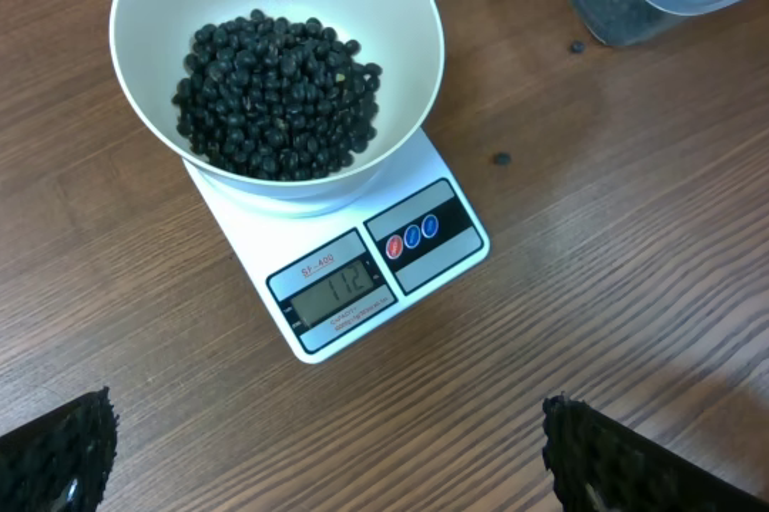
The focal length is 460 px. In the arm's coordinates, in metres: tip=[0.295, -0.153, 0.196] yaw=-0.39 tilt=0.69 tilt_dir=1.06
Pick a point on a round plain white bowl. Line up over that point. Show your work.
Round plain white bowl: pixel (398, 29)
Where the gripper would land: (305, 382)
Gap right in the picture ~ 0.047 m
Gap up in the picture ~ 0.206 m
Picture right, in the arm's axes = (cos(yaw), sin(yaw)) = (cos(-0.39), sin(-0.39)) = (0.925, -0.380)
Picture up, in the arm's axes = (-sin(yaw), cos(yaw)) = (0.380, 0.925)
Move = gap right * picture right + gap up * picture up = 0.047 * (0.925, -0.380) + 0.206 * (0.380, 0.925) = (0.122, 0.173) m
Goal = tip + move = (0.295, -0.153) + (0.122, 0.173) = (0.417, 0.020) m
Distance to move = sqrt(0.122**2 + 0.173**2) = 0.212 m
Lined up to begin with (within 0.02 m)? 0.212 >= 0.02, so no
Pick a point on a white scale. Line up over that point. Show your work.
White scale: pixel (343, 263)
Where the gripper would land: (305, 382)
Gap right in the picture ~ 0.022 m
Gap up in the picture ~ 0.074 m
Picture right, in the arm's axes = (cos(yaw), sin(yaw)) = (cos(-0.39), sin(-0.39)) = (0.925, -0.380)
Picture up, in the arm's axes = (-sin(yaw), cos(yaw)) = (0.380, 0.925)
Move = gap right * picture right + gap up * picture up = 0.022 * (0.925, -0.380) + 0.074 * (0.380, 0.925) = (0.048, 0.060) m
Goal = tip + move = (0.295, -0.153) + (0.048, 0.060) = (0.343, -0.093) m
Distance to move = sqrt(0.048**2 + 0.060**2) = 0.077 m
Lined up to begin with (within 0.02 m)? 0.077 >= 0.02, so no
